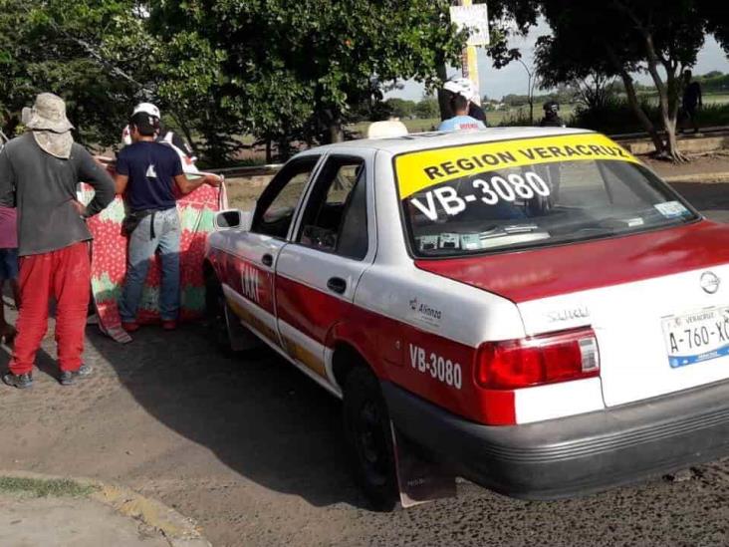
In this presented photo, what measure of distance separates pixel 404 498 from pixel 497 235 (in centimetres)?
121

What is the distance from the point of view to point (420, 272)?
130 inches

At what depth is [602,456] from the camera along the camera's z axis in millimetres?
2781

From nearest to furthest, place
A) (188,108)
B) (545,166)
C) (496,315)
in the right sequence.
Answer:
(496,315) → (545,166) → (188,108)

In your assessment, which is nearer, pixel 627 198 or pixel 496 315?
pixel 496 315

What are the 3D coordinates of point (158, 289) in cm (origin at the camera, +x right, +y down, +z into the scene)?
(-186, 14, 724)

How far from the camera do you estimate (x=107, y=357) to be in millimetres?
6555

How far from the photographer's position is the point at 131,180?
670 cm

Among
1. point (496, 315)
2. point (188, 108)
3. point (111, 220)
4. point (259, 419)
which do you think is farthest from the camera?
point (188, 108)

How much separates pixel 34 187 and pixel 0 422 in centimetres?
157

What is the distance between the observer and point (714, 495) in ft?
12.1

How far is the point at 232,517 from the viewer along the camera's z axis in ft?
12.6

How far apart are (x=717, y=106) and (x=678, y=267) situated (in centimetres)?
2957

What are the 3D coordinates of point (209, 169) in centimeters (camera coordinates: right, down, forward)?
(-434, -291, 2245)

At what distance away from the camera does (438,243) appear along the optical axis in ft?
11.6

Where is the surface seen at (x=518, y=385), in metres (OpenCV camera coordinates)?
(0.54, 0.39, 2.79)

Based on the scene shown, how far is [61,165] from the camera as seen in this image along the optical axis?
5484mm

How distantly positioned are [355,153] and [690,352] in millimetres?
1959

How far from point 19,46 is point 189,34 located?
26.8ft

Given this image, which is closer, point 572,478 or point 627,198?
point 572,478

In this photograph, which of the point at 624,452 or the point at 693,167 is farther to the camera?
the point at 693,167

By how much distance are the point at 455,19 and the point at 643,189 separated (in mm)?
5660

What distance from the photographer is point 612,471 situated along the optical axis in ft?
9.25
